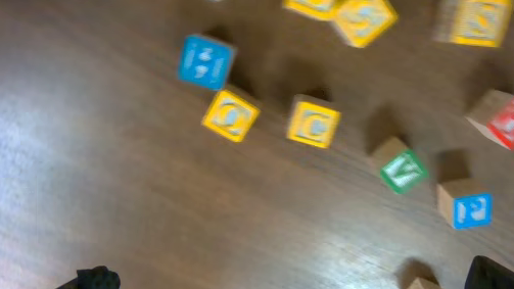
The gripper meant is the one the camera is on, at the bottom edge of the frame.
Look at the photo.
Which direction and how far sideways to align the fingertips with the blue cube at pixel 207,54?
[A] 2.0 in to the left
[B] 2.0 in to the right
[A]
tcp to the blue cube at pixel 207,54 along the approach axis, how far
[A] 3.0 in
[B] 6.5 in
[B]
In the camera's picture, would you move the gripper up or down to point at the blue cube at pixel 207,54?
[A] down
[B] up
[B]
